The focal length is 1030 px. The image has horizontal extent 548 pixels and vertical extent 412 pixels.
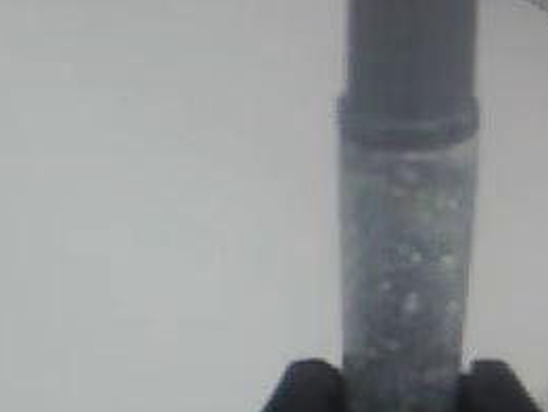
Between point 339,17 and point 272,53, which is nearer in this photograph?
point 272,53

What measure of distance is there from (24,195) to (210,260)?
3.75 inches

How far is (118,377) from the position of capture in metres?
0.388

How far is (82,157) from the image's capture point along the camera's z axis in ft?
1.742

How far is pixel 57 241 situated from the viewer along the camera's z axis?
461mm

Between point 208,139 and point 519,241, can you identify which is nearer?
point 519,241

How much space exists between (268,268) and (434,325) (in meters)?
0.352

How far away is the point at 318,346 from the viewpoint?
418 millimetres

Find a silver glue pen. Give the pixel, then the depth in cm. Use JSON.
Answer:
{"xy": [411, 239], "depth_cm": 10.8}

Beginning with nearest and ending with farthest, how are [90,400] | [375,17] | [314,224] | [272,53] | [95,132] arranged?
[375,17], [90,400], [314,224], [95,132], [272,53]

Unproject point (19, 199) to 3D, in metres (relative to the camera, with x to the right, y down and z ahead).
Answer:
(-0.116, -0.003, 0.489)

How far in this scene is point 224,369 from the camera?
39.9cm

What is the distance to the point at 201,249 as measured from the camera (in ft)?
1.542

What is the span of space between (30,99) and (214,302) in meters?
0.209

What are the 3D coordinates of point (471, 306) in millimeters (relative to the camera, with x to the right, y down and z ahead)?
(89, 45, 457)

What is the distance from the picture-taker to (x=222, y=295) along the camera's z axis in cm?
44.1

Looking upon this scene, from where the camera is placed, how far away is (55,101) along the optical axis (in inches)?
23.05

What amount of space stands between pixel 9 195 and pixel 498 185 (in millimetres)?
261
